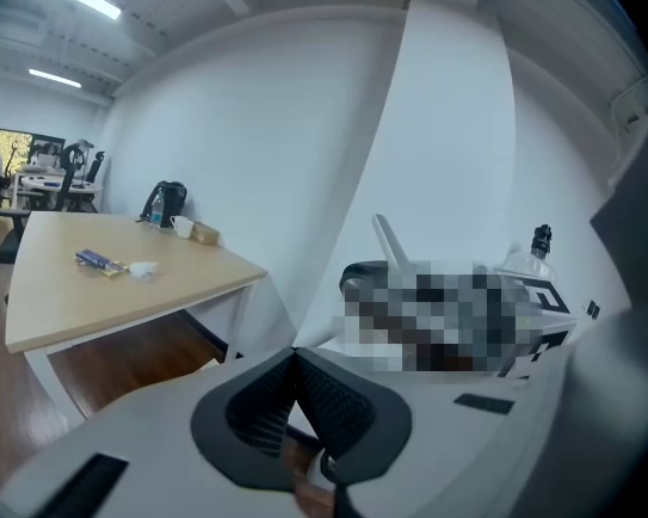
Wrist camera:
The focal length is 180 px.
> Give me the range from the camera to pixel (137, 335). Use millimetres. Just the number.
800
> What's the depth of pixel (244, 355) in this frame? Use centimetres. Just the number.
107.5
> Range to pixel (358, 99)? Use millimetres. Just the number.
770
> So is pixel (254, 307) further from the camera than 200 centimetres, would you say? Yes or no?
No.
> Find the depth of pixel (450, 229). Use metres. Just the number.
0.546
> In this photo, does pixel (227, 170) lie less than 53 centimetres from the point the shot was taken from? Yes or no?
No.
